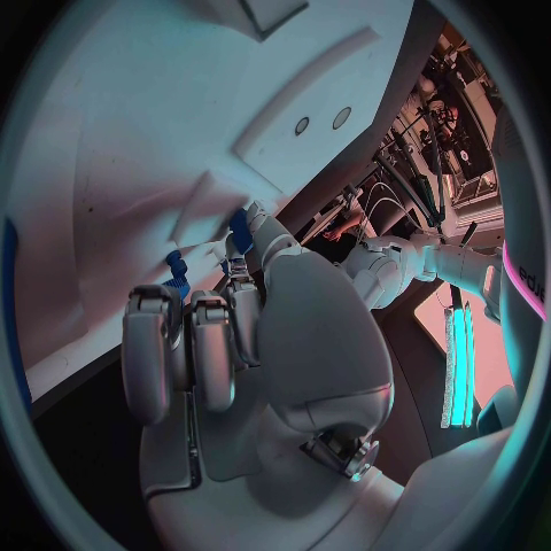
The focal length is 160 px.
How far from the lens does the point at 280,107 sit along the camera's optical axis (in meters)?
0.07

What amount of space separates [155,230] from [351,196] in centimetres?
136.1

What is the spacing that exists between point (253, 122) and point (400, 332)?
2444 millimetres

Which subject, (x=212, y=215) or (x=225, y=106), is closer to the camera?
(x=225, y=106)

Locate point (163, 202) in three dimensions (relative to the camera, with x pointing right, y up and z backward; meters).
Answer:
(-0.059, 0.032, -0.069)

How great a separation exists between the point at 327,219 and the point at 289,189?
1.43 m

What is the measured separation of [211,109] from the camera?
0.05 metres

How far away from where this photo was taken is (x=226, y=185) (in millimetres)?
91

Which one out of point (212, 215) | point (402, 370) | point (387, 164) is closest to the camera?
point (212, 215)

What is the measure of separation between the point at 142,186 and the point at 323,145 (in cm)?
15.1

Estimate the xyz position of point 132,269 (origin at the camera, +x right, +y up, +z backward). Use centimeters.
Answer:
(-9.8, 0.4, -8.4)

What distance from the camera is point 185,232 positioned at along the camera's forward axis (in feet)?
0.31

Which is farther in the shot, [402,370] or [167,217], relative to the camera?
[402,370]

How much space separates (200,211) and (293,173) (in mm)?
97

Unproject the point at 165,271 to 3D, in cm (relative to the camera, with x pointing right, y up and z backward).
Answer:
(-9.7, 0.3, -12.4)

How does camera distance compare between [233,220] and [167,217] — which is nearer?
[167,217]

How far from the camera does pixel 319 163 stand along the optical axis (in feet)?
0.54

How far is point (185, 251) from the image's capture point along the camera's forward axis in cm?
12.8

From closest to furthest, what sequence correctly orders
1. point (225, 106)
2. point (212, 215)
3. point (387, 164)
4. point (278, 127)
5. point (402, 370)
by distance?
point (225, 106), point (278, 127), point (212, 215), point (387, 164), point (402, 370)

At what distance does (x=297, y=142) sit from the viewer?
0.10 meters

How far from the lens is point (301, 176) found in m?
0.16

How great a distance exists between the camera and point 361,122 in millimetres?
130

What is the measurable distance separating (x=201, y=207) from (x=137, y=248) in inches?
1.86
